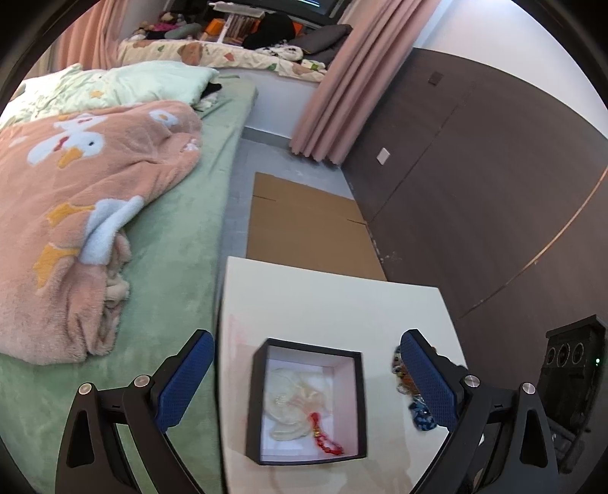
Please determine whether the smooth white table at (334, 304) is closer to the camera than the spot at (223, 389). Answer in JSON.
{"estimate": false}
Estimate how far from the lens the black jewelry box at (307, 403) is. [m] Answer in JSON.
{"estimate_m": 0.22}
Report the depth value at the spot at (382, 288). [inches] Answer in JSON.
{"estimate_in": 16}
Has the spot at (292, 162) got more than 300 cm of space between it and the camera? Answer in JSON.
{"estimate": false}
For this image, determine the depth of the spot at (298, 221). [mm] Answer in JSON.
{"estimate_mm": 1131}
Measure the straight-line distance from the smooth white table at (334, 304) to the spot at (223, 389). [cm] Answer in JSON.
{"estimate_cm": 19}
